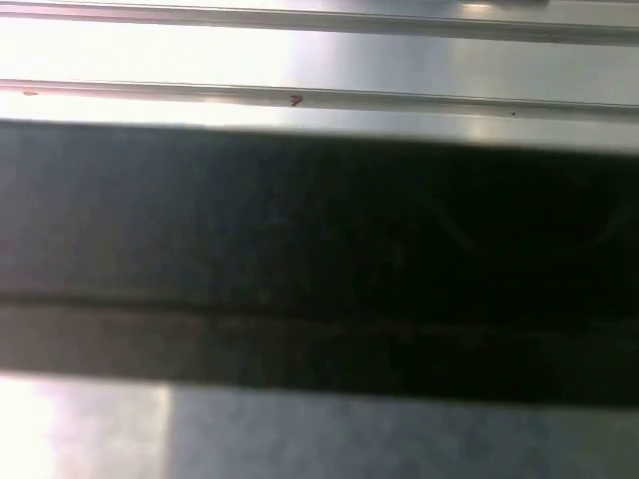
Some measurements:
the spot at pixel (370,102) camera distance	20.0 cm
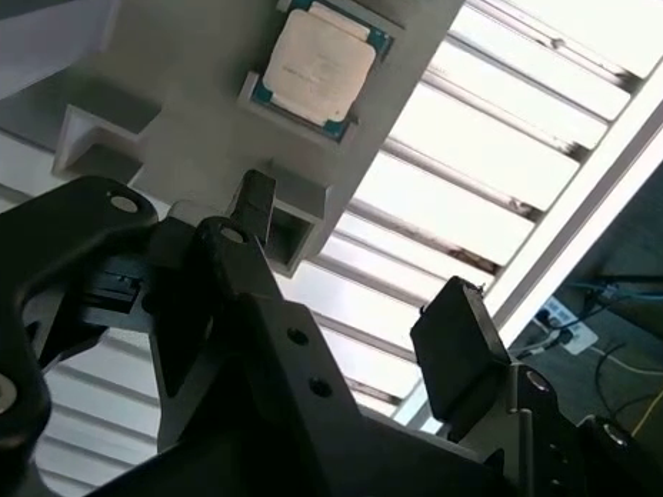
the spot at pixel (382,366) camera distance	37.6 cm
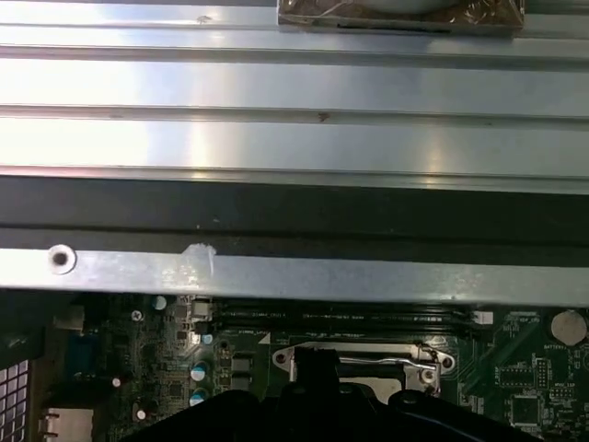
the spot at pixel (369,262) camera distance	6.1 cm
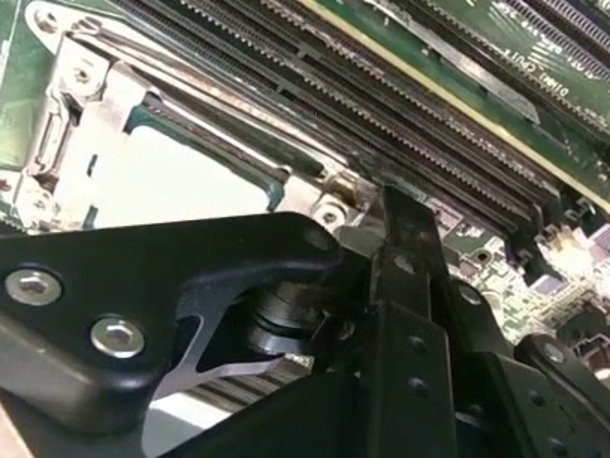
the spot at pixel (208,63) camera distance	14.4 cm
